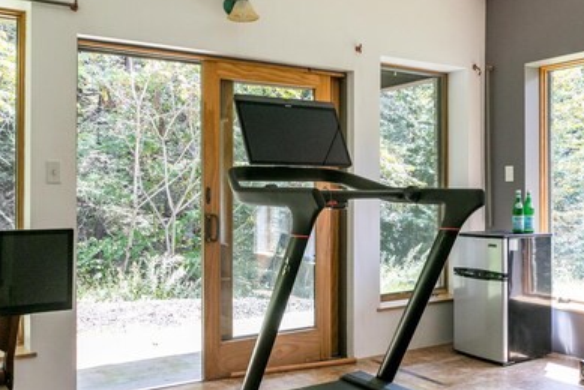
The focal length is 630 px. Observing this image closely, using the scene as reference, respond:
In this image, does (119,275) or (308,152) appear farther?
(119,275)

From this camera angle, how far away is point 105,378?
14.0ft

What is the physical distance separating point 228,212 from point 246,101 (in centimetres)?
159

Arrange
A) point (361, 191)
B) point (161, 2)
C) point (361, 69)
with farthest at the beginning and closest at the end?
point (361, 69) > point (161, 2) > point (361, 191)

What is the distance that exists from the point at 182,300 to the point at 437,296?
2084 millimetres

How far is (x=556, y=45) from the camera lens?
14.8 feet

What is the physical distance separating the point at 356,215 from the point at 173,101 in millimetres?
1815

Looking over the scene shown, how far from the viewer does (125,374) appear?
171 inches

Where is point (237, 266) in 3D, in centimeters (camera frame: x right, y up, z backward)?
(-34, -46, -411)

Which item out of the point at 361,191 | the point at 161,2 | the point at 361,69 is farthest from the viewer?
the point at 361,69

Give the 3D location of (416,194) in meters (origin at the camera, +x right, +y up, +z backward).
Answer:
(0.54, 0.00, -2.72)

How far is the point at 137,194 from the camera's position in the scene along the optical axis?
5186mm

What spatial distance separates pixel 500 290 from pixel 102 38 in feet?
9.87

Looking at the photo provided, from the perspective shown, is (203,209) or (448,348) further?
(448,348)

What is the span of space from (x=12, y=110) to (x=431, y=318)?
3242 millimetres

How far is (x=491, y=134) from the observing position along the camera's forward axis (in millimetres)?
5034

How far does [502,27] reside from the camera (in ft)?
16.3

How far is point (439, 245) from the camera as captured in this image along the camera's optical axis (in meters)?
2.81

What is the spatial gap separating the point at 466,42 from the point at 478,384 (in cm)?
267

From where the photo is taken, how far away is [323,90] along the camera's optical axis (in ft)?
14.6

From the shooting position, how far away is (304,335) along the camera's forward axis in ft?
14.3

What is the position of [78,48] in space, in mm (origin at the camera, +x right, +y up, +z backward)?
(-1209, 836, -3711)

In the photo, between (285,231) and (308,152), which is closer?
(308,152)
